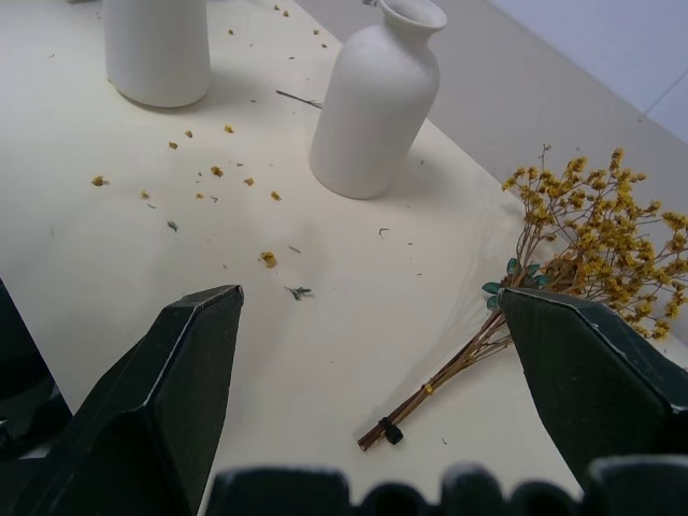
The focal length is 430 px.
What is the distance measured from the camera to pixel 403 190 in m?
0.38

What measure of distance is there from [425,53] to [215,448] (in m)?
0.27

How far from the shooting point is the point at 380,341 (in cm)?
28.0

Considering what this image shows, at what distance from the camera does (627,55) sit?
632 millimetres

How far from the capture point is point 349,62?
284 millimetres

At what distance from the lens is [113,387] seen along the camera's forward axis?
6.3 cm

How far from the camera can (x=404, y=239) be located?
13.60 inches

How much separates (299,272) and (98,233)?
128 mm

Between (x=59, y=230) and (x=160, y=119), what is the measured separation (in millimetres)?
128

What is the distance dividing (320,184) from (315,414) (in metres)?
0.19

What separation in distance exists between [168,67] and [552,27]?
64.4 centimetres

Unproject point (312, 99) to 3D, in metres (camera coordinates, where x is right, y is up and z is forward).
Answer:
(-0.026, 0.153, 0.422)

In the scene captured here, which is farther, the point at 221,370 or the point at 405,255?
the point at 405,255

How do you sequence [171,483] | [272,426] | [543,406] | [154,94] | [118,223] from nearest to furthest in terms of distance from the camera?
[171,483] < [543,406] < [272,426] < [118,223] < [154,94]

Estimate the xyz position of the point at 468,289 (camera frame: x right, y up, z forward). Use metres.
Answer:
(0.101, -0.027, 0.333)

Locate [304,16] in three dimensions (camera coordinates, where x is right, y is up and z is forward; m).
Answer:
(-0.041, 0.293, 0.524)

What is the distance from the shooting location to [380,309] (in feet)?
0.97

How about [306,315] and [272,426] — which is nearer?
[272,426]

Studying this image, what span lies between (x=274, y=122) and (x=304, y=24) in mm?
205

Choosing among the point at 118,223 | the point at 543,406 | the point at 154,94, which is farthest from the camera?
the point at 154,94

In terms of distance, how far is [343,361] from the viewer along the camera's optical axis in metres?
0.26

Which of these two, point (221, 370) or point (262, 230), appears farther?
point (262, 230)

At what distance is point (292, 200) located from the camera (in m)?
0.33
